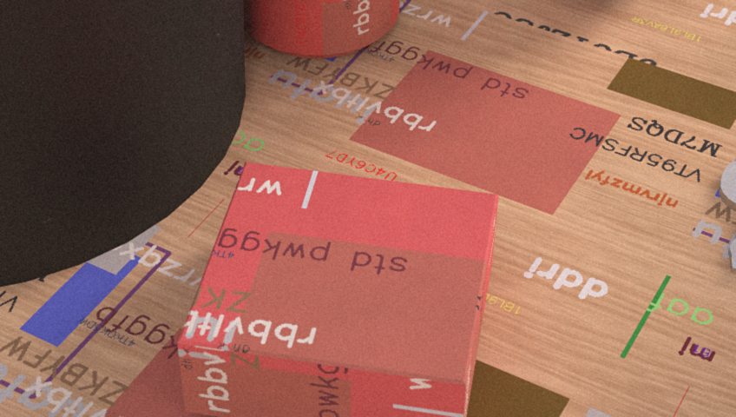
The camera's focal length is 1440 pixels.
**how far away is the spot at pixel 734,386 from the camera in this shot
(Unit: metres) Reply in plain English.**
Around 0.415 meters.

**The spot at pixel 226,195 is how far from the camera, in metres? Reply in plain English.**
The depth is 0.473 meters.

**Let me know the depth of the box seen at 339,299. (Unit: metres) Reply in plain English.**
I'd estimate 0.397 meters.

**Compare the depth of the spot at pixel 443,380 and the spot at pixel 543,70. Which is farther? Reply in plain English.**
The farther one is the spot at pixel 543,70.

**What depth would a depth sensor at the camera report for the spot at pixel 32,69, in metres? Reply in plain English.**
I'd say 0.392 meters.

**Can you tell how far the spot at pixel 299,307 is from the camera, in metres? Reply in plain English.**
0.395 meters from the camera.

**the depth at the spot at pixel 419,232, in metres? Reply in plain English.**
Around 0.417 meters.

